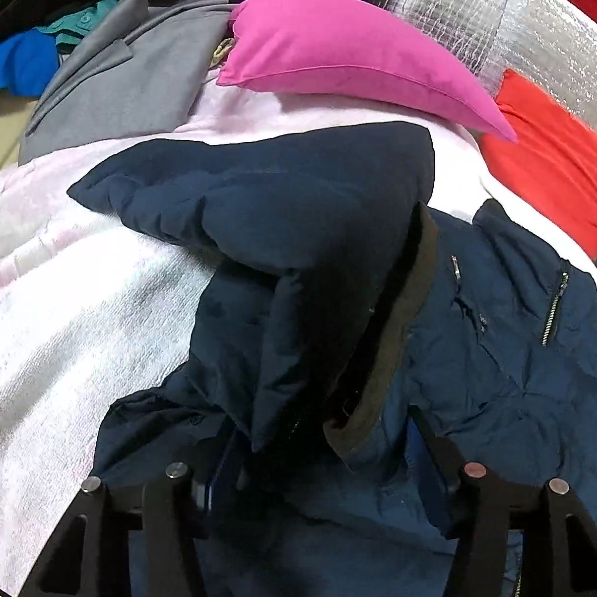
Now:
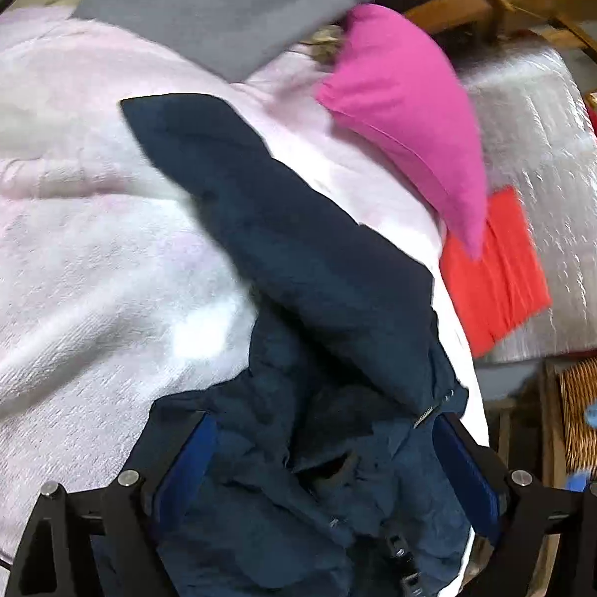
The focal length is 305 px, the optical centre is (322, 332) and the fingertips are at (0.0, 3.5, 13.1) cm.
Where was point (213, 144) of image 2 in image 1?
[138, 167]
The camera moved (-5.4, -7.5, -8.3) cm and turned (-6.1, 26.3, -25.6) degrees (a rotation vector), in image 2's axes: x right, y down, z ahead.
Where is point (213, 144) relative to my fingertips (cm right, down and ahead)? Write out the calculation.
Match in image 1: (138, 167)
Lens distortion: too large to triangulate
Depth by eye: about 17.0 cm
Right of the camera: about -7.4 cm
Down from the camera: about -12.8 cm
From the fingertips = (right, down, depth) - fingertips = (-7.4, -12.8, 17.0) - (0.0, 3.5, 13.1) = (-7.4, -16.3, 3.9) cm
Between the fingers? no
